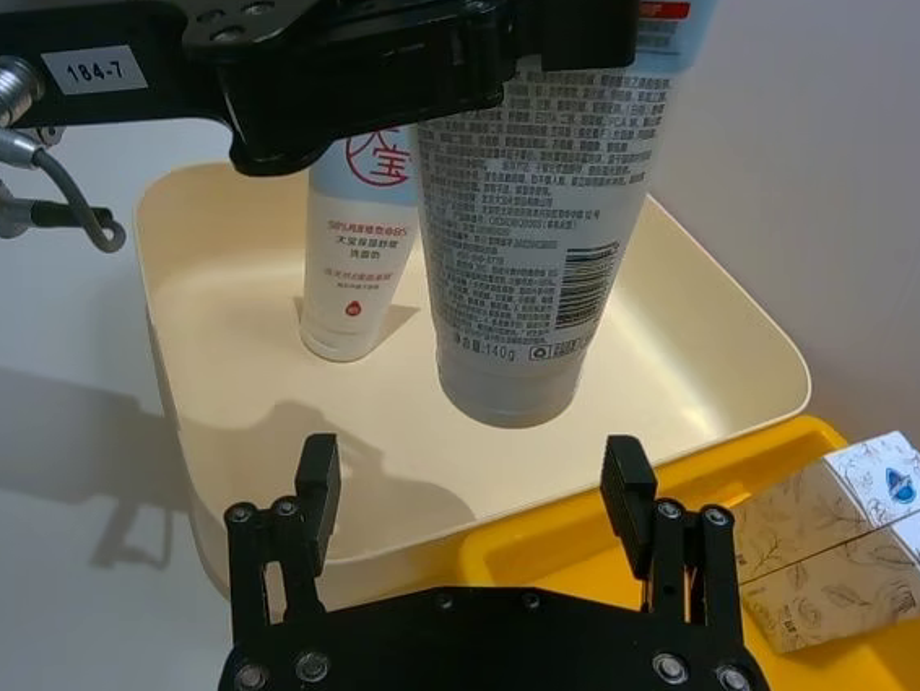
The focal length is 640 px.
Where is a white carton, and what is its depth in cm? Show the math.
Position in the image: (862, 488)
Opposite edges: (812, 462), (844, 541)
Size in pixels = sqrt((844 - 812)^2 + (541 - 462)^2) = 85 px
True size ≈ 3.6 cm
Depth = focal length * true size / size in pixels = 640 * 3.6 / 85 = 27.1 cm
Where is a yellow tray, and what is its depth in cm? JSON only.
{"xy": [558, 547], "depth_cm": 28.9}
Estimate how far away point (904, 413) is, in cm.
33.9
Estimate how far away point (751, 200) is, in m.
0.400
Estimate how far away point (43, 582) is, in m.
0.272
